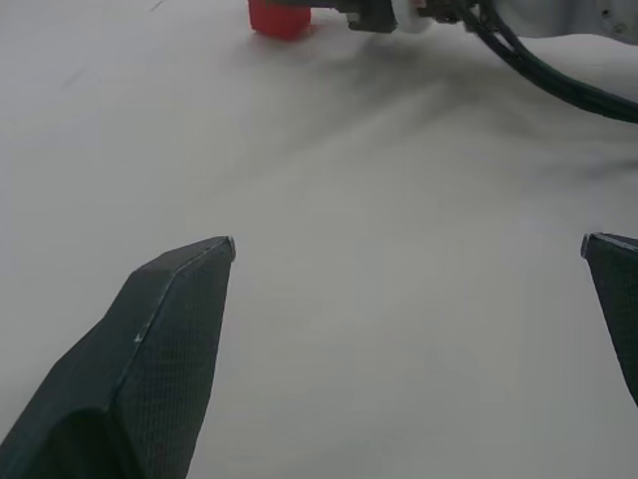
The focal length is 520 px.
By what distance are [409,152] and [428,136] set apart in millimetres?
15

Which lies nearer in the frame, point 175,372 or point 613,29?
point 175,372

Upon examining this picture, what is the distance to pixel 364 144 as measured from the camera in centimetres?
25.5

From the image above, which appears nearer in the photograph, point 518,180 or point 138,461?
point 138,461

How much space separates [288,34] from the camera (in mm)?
331

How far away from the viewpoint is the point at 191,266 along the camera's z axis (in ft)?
0.27

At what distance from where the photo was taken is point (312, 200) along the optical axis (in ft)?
0.77

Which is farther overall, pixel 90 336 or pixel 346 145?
pixel 346 145

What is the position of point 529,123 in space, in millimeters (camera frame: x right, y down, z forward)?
(105, -58, 249)

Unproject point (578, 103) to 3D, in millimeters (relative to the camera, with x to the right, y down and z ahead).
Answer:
(124, -65, 234)

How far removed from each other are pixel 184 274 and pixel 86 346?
0.02 metres

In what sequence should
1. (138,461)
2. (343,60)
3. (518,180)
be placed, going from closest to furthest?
(138,461), (518,180), (343,60)

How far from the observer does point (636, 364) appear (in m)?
0.08

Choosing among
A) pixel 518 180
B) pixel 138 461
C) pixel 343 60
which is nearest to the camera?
pixel 138 461

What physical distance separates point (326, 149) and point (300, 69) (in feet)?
0.25

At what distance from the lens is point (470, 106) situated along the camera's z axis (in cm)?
26.3

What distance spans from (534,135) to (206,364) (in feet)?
0.70

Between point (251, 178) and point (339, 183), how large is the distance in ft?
0.14

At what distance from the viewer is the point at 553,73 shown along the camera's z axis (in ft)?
0.75

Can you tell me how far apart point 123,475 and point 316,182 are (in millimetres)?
189

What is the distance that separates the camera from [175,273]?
77 millimetres

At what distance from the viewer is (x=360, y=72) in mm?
295

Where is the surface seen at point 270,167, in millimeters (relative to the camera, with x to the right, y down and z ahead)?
(-23, -35, 252)
